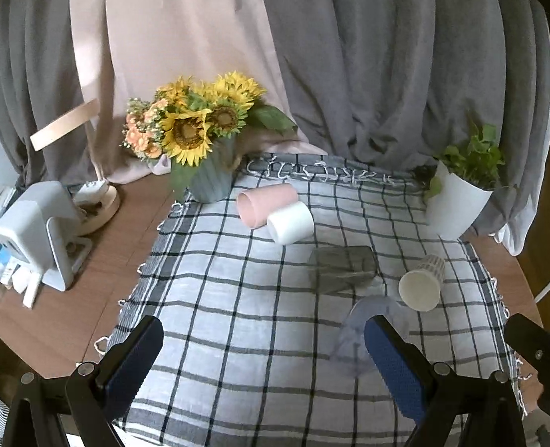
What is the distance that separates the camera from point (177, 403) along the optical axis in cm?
23.2

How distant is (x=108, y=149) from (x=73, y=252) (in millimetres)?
339

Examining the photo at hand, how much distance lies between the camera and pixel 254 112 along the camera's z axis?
1.569 feet

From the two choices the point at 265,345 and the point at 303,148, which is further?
the point at 303,148

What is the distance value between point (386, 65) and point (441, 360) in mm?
561

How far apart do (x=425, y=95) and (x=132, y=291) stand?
69.2cm

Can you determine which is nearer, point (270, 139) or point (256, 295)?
point (256, 295)

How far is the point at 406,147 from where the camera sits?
0.497 m

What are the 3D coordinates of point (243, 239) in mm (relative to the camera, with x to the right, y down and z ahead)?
(-59, 29, 453)

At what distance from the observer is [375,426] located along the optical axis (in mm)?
210

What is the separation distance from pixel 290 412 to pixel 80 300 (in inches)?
16.20

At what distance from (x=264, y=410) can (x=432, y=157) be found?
2.328 feet

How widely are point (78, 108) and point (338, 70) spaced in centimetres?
52.8

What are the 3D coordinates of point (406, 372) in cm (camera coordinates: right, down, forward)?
(4.6, 4.9, 6.4)

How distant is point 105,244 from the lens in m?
0.448

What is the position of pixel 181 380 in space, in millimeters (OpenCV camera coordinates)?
(-122, 204, 258)

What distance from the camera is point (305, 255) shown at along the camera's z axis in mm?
425

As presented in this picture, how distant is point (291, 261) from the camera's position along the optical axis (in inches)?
16.30

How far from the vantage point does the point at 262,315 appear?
0.337 meters

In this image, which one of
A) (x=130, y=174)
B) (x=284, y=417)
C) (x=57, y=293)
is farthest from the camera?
(x=130, y=174)

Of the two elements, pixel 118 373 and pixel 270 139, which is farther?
pixel 270 139

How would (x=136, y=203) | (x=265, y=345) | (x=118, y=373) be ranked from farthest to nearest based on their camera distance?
(x=136, y=203), (x=265, y=345), (x=118, y=373)

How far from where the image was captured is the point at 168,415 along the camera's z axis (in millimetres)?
218
